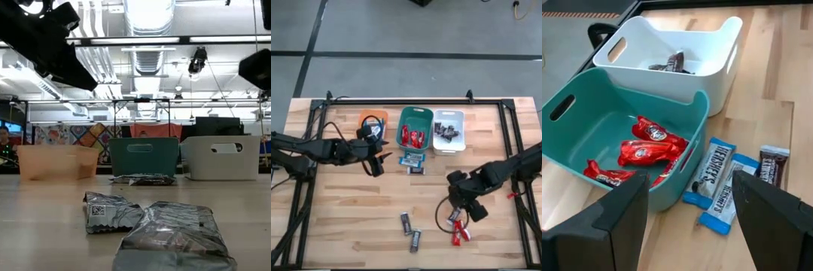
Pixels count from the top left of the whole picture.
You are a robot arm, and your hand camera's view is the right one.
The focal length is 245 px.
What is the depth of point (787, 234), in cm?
6.5
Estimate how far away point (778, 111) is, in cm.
33.1
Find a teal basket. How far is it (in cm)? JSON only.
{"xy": [562, 131], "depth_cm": 33.5}
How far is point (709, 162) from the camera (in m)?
0.29
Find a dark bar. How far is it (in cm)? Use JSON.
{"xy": [774, 163], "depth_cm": 27.4}
